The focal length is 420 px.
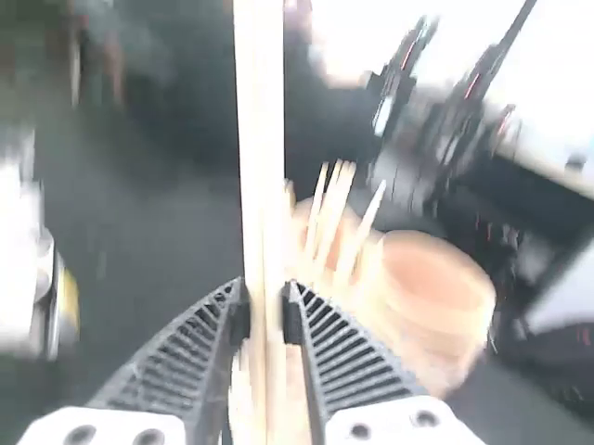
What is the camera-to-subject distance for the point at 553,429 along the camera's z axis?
39.3 cm

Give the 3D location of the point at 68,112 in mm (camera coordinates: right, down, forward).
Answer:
(-317, -147, 601)

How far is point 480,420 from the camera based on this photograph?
382 mm

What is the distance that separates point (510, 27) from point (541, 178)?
52.6cm

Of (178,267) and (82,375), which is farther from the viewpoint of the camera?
(178,267)

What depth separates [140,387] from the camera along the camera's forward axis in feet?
0.273

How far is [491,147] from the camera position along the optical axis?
138.6cm

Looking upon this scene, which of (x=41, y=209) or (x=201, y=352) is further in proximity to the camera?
(x=41, y=209)

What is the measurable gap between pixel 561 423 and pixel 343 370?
1.415 feet

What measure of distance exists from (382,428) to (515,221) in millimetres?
1565

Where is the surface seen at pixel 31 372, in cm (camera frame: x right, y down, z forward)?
(-19.1, 11.4, 30.9)

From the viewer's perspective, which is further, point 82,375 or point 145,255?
point 145,255

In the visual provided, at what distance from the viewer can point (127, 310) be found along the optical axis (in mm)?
371

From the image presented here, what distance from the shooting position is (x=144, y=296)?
0.386m

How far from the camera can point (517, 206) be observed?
1.421 metres

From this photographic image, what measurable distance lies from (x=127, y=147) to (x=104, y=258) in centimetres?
21.2

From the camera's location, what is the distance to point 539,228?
1424 mm

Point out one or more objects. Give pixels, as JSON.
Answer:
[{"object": "held chopsticks", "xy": [259, 140]}]
